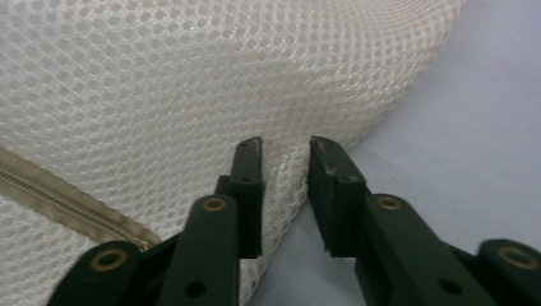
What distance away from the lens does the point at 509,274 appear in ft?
0.17

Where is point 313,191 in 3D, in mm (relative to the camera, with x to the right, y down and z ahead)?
(14, 13, 91)

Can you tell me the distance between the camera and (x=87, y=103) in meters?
0.10

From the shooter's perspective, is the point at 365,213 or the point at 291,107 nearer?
the point at 365,213

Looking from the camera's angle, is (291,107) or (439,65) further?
(439,65)

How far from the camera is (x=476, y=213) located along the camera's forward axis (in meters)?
0.10

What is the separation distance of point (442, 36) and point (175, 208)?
119 millimetres

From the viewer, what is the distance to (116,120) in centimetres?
10.1

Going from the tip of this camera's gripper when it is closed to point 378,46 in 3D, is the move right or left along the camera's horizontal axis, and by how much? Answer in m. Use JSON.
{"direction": "right", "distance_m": 0.030}

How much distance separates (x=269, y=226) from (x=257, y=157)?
0.02m

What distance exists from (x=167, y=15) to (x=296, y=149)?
6.5cm

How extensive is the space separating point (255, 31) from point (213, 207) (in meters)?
0.07

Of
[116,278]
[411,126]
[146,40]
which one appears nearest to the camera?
[116,278]

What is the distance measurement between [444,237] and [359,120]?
0.05 meters

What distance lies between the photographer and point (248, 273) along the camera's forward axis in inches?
3.53

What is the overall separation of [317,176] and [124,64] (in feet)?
0.25

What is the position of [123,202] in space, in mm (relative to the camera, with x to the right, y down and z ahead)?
(-55, 18, 104)

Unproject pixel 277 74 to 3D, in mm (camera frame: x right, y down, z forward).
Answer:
(3, -28, 99)

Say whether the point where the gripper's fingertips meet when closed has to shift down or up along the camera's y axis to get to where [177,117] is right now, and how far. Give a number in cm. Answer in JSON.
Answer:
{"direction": "up", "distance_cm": 2.2}

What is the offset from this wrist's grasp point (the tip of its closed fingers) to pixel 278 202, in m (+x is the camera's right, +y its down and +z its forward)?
(-0.006, 0.008, -0.017)

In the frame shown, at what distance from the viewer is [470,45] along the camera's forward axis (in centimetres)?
12.8

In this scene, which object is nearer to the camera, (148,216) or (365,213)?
(365,213)

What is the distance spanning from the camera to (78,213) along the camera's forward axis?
3.98 inches

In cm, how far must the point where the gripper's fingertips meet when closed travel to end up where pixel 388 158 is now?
4.1

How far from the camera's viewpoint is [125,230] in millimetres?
101

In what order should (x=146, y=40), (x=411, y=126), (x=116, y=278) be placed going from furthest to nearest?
1. (x=411, y=126)
2. (x=146, y=40)
3. (x=116, y=278)

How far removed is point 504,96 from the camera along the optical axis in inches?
4.63
